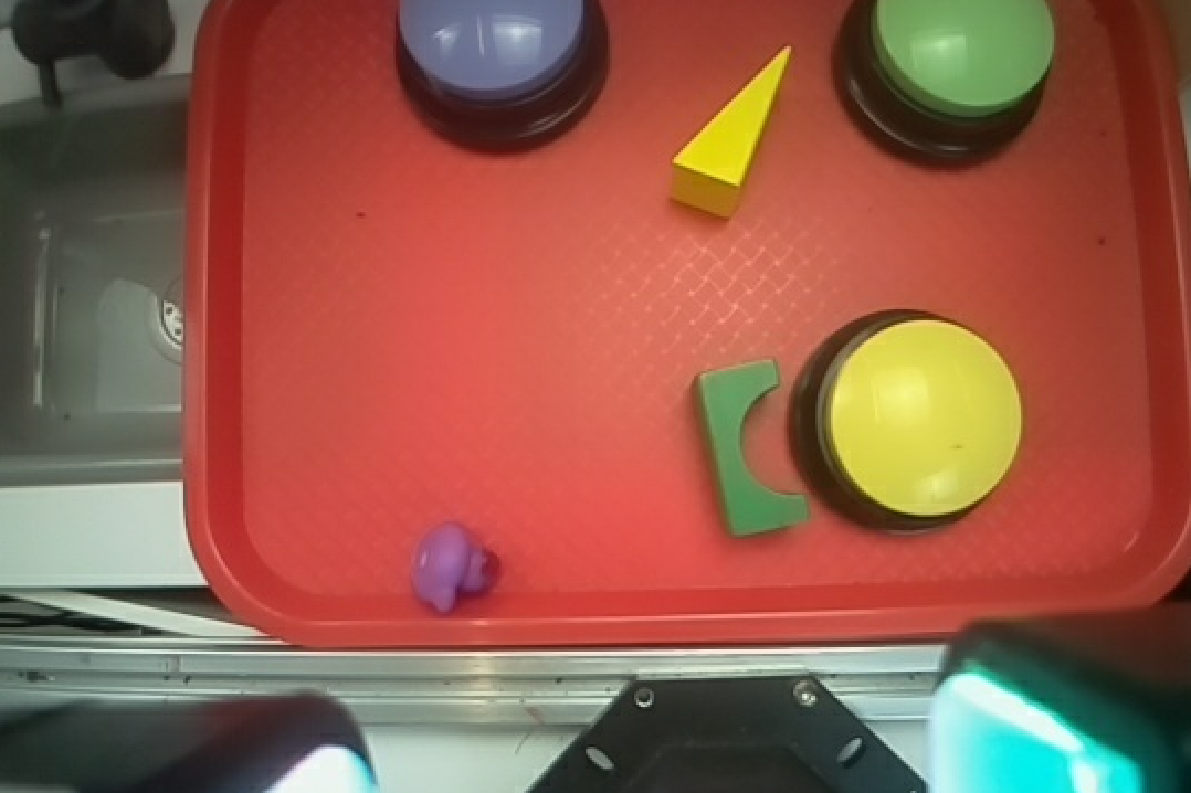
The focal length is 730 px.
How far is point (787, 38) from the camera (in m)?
0.30
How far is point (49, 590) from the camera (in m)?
0.29
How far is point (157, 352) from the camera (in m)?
0.30
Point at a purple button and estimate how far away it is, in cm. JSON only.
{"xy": [498, 29], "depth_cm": 26.5}
